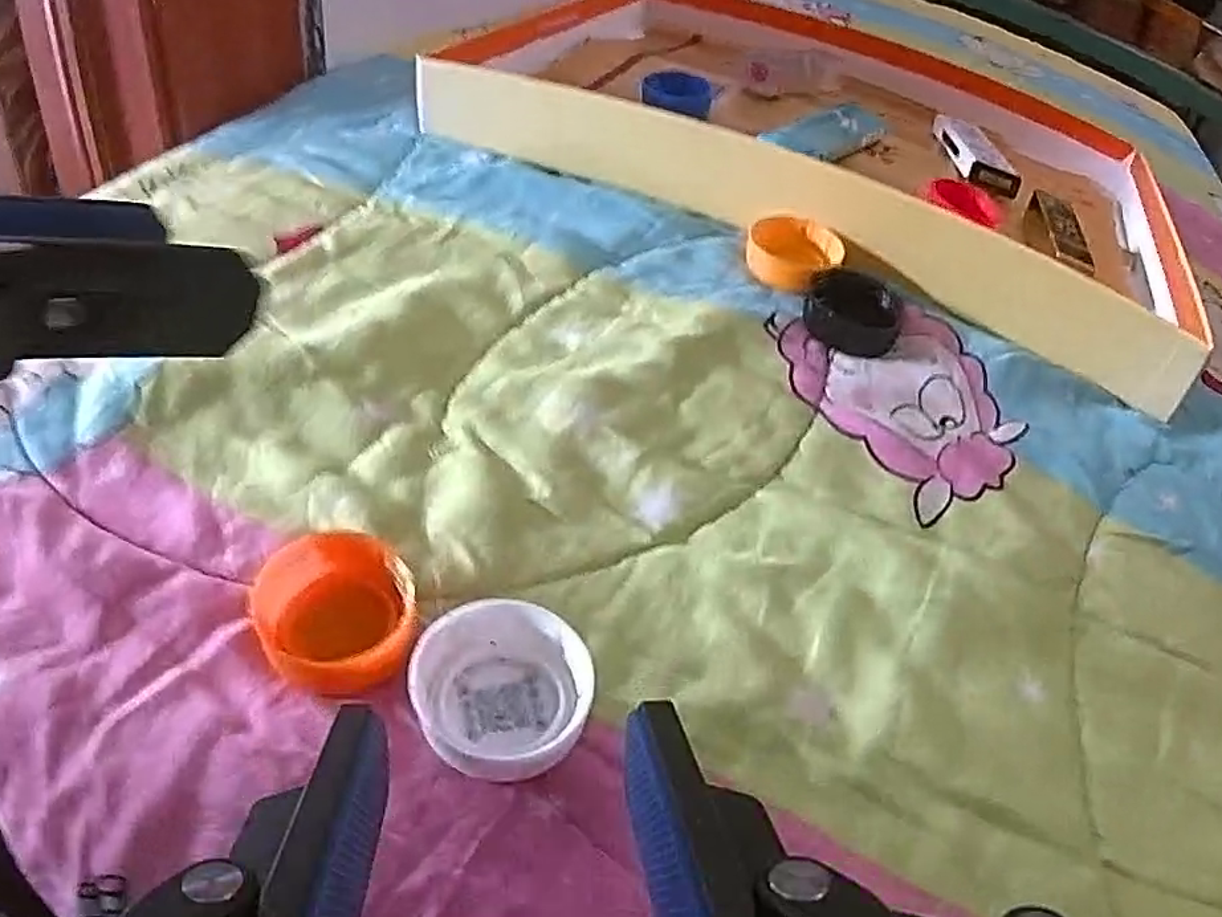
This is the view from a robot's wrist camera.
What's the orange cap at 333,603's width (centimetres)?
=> The breadth of the orange cap at 333,603 is about 3.1 cm.
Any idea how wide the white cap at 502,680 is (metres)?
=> The real width of the white cap at 502,680 is roughly 0.032 m.
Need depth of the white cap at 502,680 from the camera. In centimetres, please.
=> The white cap at 502,680 sits 14.5 cm from the camera.
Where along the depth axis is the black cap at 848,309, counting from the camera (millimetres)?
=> In camera coordinates, the black cap at 848,309 has a depth of 219 mm.
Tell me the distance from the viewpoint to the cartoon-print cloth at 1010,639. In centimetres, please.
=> Along the camera's viewing axis, the cartoon-print cloth at 1010,639 is 15.3 cm out.
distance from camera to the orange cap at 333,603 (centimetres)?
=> The range from the camera to the orange cap at 333,603 is 15.2 cm.
